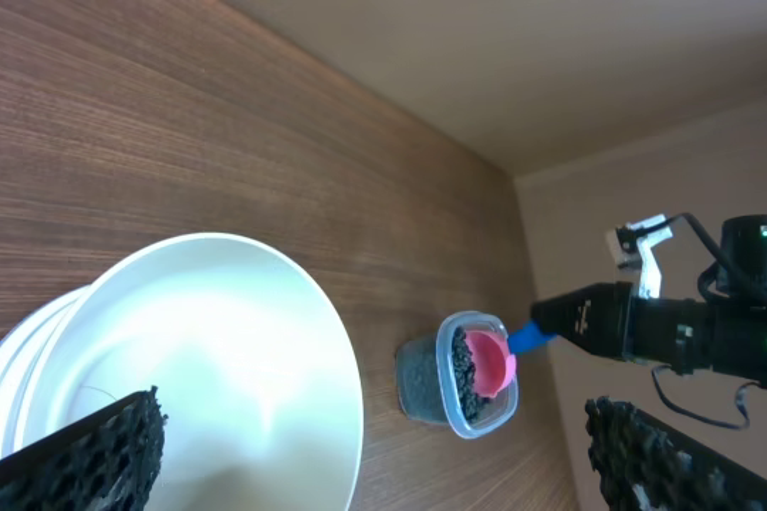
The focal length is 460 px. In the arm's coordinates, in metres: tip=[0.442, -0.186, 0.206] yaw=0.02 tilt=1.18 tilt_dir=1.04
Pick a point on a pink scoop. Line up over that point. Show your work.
Pink scoop: pixel (494, 362)
Going straight down, the gripper lands at: (20, 447)
Offset right in the picture ≈ 0.392 m
Offset up in the picture ≈ 0.105 m
Picture right, in the arm's axes = (cos(yaw), sin(yaw)) = (cos(0.02), sin(0.02)) = (1.000, 0.020)
Picture up, in the arm's axes = (-sin(yaw), cos(yaw)) = (-0.020, 1.000)
Move = offset right × picture right + offset up × picture up = 0.392 × (1.000, 0.020) + 0.105 × (-0.020, 1.000) = (0.390, 0.113) m
Target = tip + move = (0.442, -0.186) + (0.390, 0.113) = (0.832, -0.073) m
Distance to move = √(0.390² + 0.113²) = 0.406 m
Lined up before moving (within 0.02 m)? 0.406 ≥ 0.02, so no
